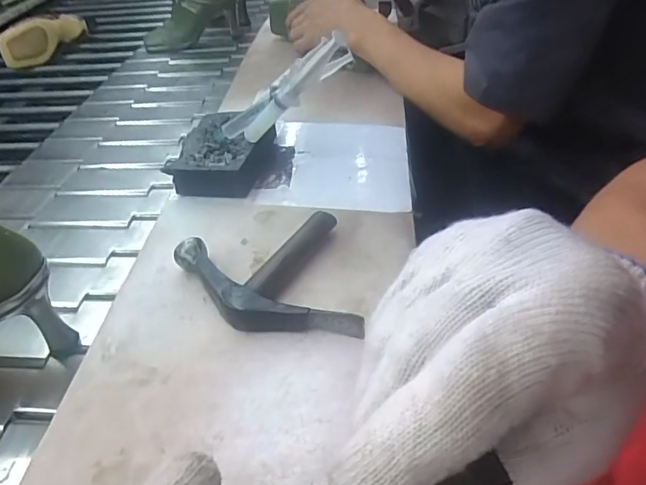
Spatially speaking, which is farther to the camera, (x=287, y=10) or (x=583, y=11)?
(x=287, y=10)

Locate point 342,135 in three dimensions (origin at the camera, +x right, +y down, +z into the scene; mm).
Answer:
(24, -126, 584)

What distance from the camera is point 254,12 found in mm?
1192

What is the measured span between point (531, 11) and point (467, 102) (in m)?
0.12

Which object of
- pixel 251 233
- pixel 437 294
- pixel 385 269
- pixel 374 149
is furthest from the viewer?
pixel 374 149

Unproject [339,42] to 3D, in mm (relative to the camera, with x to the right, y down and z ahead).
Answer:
(13, -165, 408)

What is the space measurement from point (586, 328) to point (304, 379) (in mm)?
235

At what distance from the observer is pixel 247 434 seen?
31.2 cm

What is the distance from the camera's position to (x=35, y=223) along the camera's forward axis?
59.5 centimetres

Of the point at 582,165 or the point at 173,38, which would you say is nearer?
the point at 582,165

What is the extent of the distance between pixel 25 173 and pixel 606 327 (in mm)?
752

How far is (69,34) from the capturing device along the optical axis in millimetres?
1107

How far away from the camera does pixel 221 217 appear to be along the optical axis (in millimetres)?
482

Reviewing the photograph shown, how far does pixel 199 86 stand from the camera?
89.4 cm

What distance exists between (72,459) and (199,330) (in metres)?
0.12

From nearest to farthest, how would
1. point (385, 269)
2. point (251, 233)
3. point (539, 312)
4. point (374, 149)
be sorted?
1. point (539, 312)
2. point (385, 269)
3. point (251, 233)
4. point (374, 149)

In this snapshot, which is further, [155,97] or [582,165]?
[155,97]

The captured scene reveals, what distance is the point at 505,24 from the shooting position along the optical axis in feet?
1.74

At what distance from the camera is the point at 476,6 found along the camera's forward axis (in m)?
0.69

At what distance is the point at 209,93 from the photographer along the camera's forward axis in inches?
34.36

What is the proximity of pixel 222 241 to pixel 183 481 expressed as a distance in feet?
0.98

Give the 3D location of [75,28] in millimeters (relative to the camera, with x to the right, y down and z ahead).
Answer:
(-559, -482, 1114)

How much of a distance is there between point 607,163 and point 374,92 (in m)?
0.35
